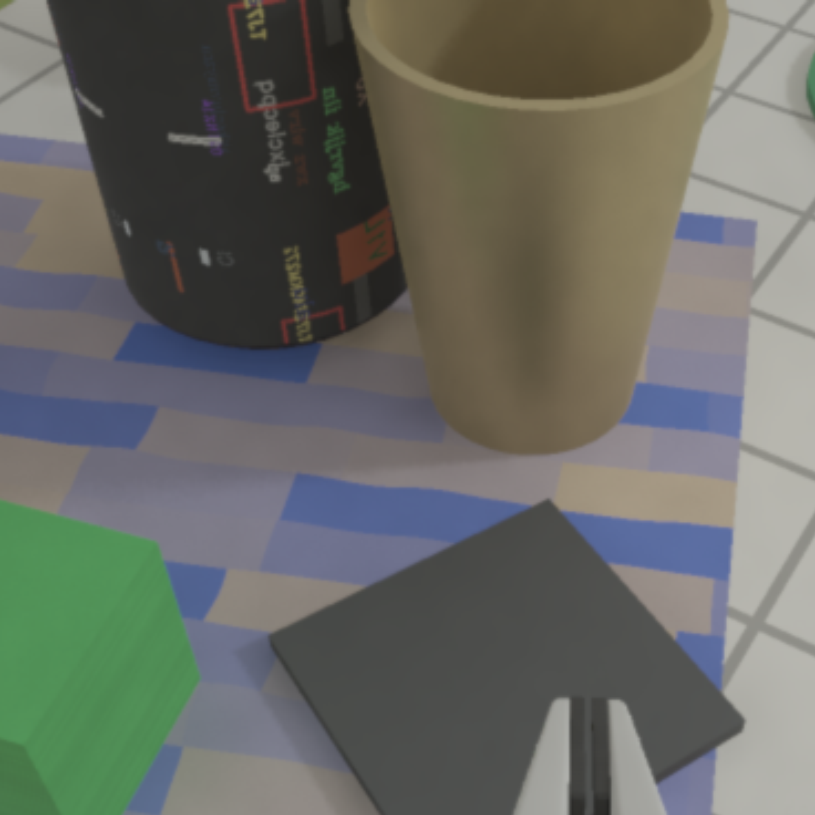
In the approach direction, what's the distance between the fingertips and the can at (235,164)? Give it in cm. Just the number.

11.8

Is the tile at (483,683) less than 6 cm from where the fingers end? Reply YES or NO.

NO

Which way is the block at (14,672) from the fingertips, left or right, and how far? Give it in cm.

8.8 to the left

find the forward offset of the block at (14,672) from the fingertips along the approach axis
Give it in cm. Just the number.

2.6

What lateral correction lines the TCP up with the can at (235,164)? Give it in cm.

7.1 to the left

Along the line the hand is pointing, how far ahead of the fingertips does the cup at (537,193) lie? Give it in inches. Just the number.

3.0

